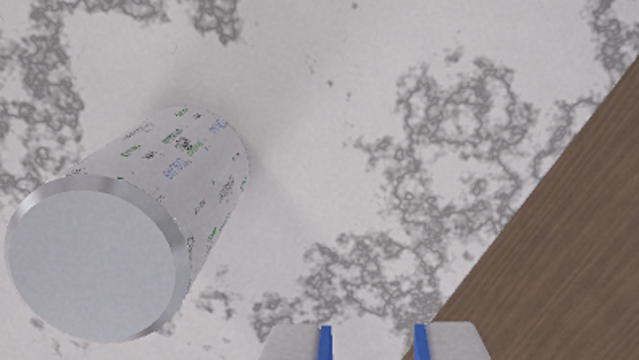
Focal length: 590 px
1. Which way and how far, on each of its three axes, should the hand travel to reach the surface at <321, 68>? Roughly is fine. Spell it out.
Two centimetres left, then one centimetre up, then twenty-two centimetres forward.
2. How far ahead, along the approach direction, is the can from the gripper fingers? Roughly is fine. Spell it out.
Ten centimetres.
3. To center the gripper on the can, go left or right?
Left.
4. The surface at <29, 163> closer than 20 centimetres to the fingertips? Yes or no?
No.
